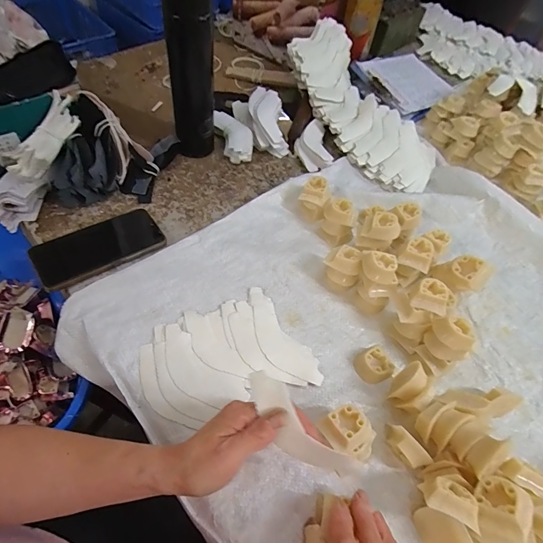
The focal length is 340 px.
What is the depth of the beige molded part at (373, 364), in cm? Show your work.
Edge pixels: (361, 350), (384, 380)
Physical size parallel to the image plane ≈ 4.3 cm
Size in the image = √((384 - 361)² + (380 - 350)²) = 38 px
Distance = focal length × physical size / size in the image = 340 × 4.3 / 38 = 38.5 cm
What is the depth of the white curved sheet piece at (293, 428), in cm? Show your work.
Edge pixels: (250, 374), (347, 475)
Physical size parallel to the image plane ≈ 10.8 cm
Size in the image = √((347 - 250)² + (475 - 374)²) = 140 px
Distance = focal length × physical size / size in the image = 340 × 10.8 / 140 = 26.2 cm
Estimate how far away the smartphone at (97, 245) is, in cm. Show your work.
Edge pixels: (36, 271), (159, 228)
Physical size parallel to the image plane ≈ 17.3 cm
Size in the image = √((159 - 36)² + (271 - 228)²) = 130 px
Distance = focal length × physical size / size in the image = 340 × 17.3 / 130 = 45.2 cm
